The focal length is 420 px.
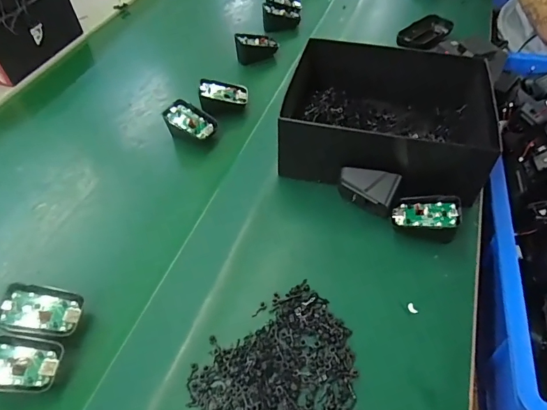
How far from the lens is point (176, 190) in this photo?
1.678ft

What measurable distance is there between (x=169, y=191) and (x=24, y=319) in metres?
0.204

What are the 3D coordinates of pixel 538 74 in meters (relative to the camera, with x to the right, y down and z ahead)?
(0.463, -0.229, 0.723)

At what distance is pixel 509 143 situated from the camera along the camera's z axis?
0.600 metres

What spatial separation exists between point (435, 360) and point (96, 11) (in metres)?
0.781

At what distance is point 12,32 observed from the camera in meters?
0.611

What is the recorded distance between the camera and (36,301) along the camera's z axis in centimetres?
38.3

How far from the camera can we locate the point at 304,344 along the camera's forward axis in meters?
0.372

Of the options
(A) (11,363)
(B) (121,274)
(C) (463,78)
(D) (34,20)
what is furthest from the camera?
(D) (34,20)

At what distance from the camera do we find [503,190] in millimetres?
537

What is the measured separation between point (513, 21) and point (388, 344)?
0.794 metres

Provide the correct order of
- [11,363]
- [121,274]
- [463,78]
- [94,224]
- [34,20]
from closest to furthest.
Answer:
[11,363]
[121,274]
[94,224]
[463,78]
[34,20]

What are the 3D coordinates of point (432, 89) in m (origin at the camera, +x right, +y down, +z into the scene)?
(0.216, -0.156, 0.562)

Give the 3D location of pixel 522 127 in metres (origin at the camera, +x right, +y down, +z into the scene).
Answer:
(0.349, -0.109, 0.578)

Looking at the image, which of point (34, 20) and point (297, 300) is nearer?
point (297, 300)

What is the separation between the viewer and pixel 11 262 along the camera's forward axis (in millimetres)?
435

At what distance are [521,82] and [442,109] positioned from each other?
25.1 centimetres

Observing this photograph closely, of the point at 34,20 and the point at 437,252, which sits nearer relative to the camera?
the point at 437,252

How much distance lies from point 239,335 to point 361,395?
117mm

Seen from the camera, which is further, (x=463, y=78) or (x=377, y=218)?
(x=463, y=78)

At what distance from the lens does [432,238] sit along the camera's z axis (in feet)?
1.465

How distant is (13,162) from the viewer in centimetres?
54.3
